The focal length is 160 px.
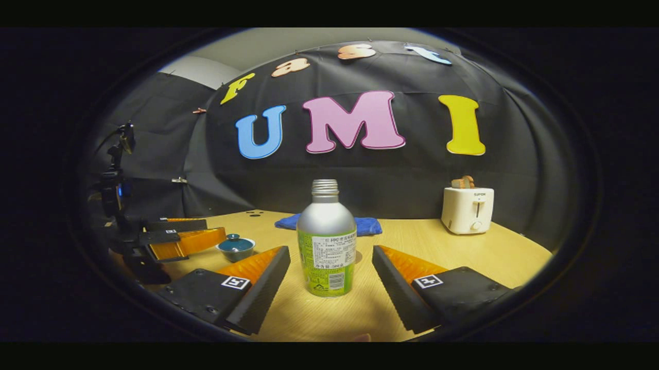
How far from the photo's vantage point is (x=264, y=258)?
115mm

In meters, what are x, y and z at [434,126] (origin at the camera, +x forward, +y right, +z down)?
(0.390, 0.370, -0.288)

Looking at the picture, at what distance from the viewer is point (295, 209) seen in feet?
2.19

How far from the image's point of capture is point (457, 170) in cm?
40.3

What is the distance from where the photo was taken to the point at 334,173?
22.28 inches

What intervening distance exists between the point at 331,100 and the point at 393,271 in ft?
2.04

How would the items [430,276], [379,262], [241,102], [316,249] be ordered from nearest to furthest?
[430,276] < [379,262] < [316,249] < [241,102]

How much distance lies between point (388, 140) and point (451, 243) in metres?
0.41

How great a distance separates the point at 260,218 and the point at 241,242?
380 millimetres

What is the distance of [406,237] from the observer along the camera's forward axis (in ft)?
1.21

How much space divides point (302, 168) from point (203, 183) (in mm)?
549

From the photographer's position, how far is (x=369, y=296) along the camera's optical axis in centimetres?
16.4

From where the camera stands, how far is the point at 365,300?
0.16m

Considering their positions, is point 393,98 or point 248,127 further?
point 248,127

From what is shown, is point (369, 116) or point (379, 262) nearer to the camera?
point (379, 262)

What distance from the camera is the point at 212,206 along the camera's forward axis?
2.115ft

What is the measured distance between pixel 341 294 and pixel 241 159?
30.56 inches

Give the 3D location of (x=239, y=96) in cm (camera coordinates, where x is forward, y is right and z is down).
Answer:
(52.1, -48.7, -61.3)

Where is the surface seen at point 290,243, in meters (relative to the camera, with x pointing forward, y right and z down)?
(0.376, -0.101, 0.134)

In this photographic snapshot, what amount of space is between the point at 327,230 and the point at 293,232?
336mm

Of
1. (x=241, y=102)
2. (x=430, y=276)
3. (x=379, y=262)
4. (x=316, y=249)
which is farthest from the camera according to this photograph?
(x=241, y=102)

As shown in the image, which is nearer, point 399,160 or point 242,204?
point 399,160

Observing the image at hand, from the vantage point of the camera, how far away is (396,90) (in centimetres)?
39.4
